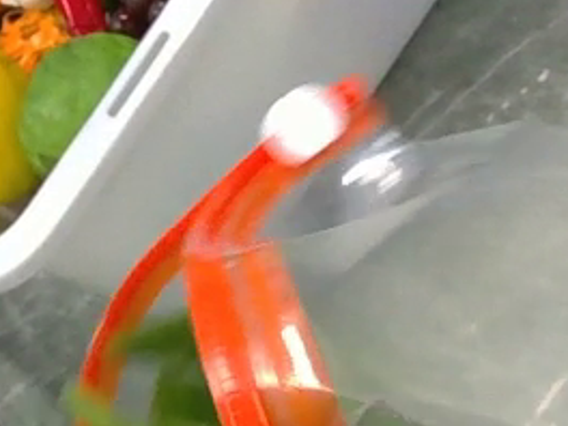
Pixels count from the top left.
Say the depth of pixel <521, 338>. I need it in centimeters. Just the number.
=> 38.6
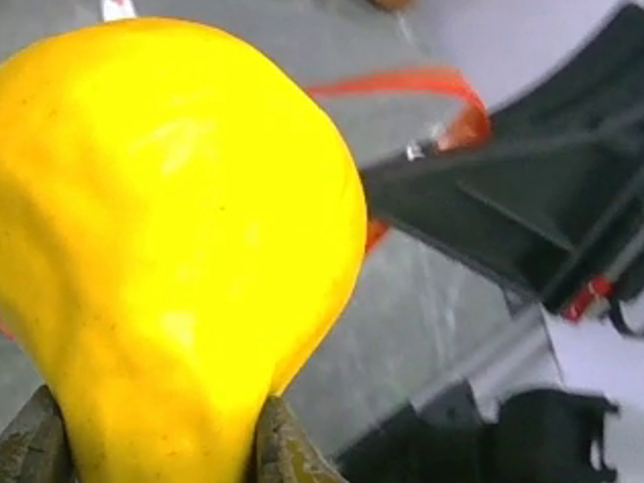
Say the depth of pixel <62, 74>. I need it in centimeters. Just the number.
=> 12.2
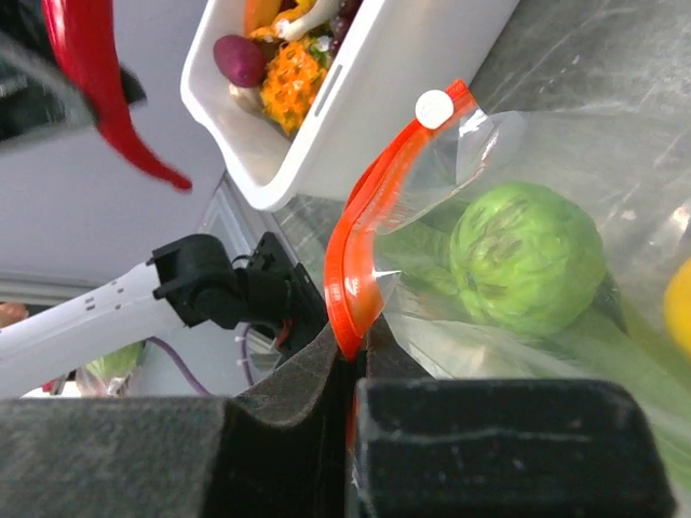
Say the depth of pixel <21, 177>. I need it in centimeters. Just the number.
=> 64.9
